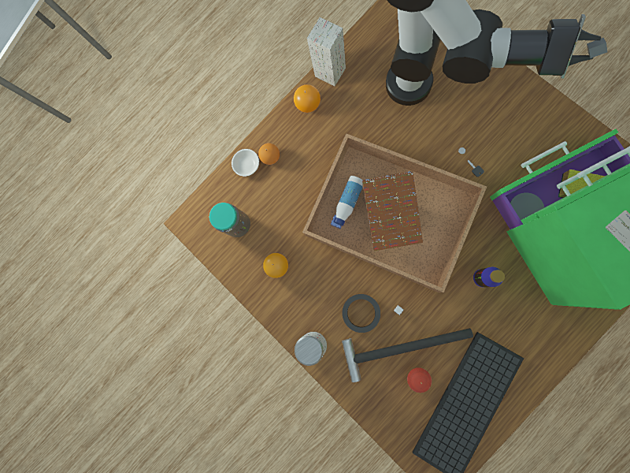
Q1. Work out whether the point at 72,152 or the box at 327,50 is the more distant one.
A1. Ranking the point at 72,152 and the box at 327,50 by depth, the farther comes out as the point at 72,152.

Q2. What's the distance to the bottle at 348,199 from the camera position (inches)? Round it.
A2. The distance from the camera to the bottle at 348,199 is 44 inches.

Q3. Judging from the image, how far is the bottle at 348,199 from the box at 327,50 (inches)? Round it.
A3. As the crow flies, the bottle at 348,199 to the box at 327,50 is 15 inches.

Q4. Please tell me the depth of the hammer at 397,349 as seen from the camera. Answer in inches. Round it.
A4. The depth of the hammer at 397,349 is 43 inches.

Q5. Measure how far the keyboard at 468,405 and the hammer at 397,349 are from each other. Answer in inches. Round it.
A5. The actual distance between the keyboard at 468,405 and the hammer at 397,349 is close to 9 inches.

